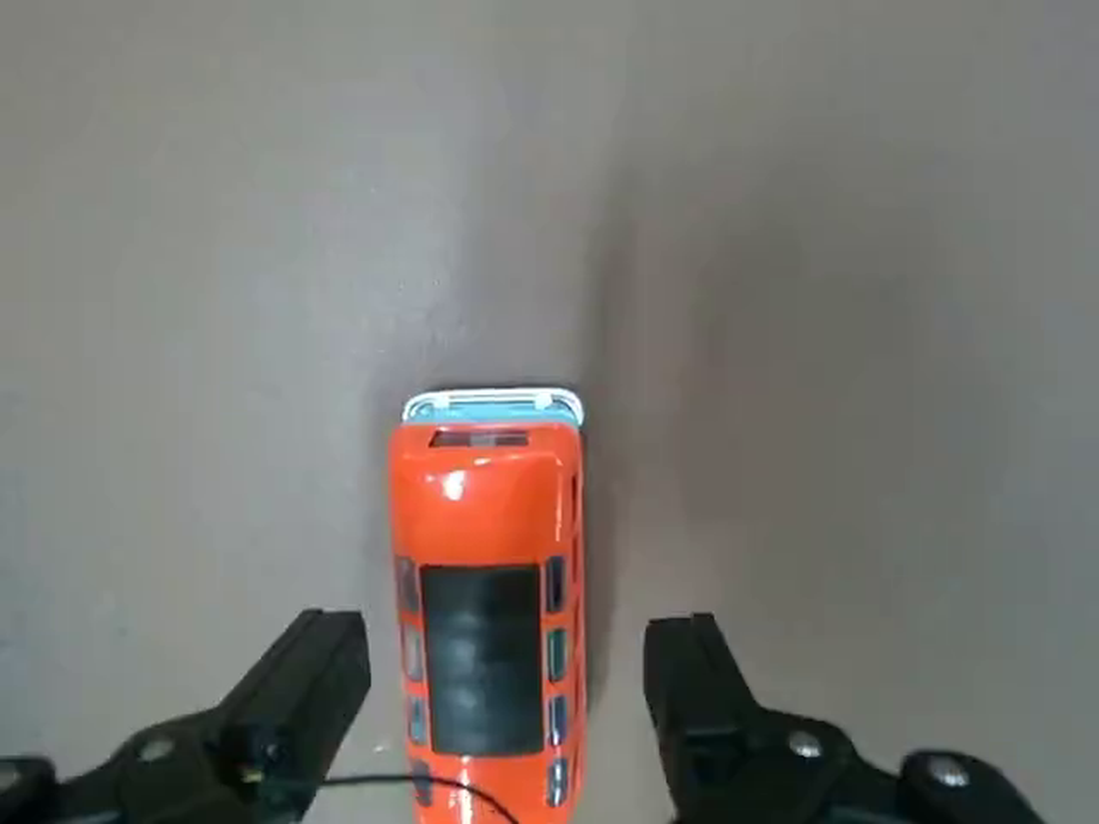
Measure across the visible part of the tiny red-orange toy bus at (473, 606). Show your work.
Physical size ≈ 4.6 cm
Edge pixels: (398, 607), (582, 605)
Apparent size = √((582 − 398)² + (607 − 605)²) = 184 px
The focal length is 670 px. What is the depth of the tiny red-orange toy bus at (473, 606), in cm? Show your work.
Distance = focal length × physical size ÷ apparent size = 670 × 4.6 ÷ 184 = 16.7 cm
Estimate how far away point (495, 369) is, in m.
0.197
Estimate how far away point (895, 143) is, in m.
0.184
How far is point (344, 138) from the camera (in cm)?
18.4
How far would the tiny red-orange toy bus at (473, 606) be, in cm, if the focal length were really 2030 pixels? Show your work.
Distance = focal length × physical size ÷ apparent size = 2030 × 4.6 ÷ 184 = 50.8 cm
